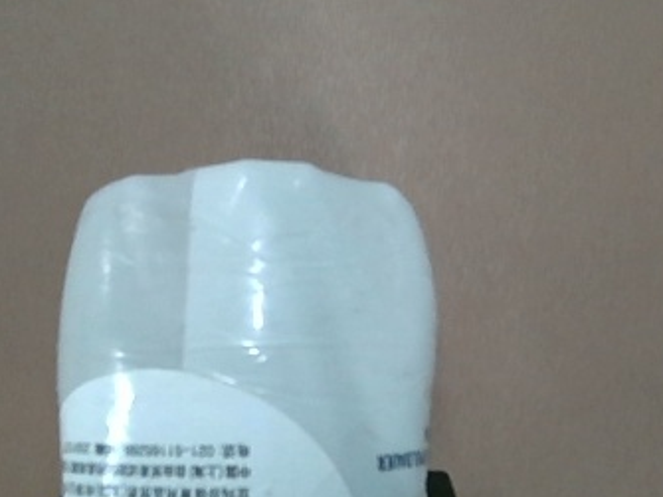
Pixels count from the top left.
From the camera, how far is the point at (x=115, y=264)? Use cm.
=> I'd estimate 12.2 cm.
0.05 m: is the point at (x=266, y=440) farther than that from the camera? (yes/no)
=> Yes
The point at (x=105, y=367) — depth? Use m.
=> Depth: 0.118 m.
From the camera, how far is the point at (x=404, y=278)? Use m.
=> Its depth is about 0.131 m.
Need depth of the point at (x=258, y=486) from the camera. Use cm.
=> I'd estimate 11.2 cm.
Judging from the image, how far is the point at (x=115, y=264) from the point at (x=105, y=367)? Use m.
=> Just about 0.016 m.
